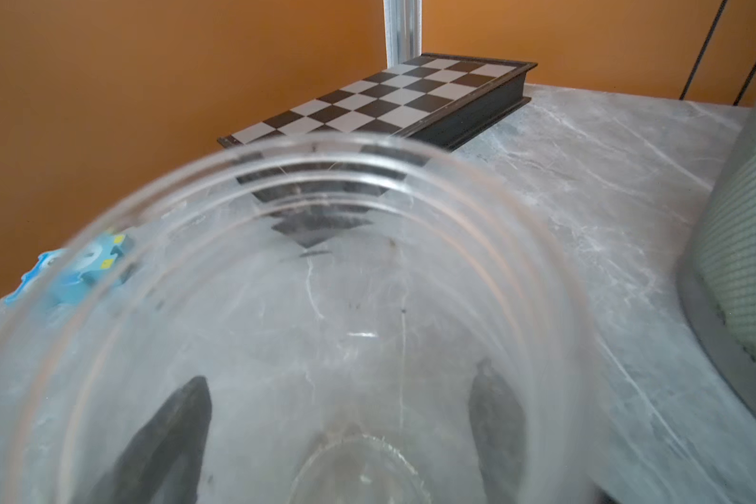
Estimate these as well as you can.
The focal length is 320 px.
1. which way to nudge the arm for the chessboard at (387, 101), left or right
right
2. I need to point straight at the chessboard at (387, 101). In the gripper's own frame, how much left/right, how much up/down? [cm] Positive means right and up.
(4.7, 3.5)
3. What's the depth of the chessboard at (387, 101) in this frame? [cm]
33.5
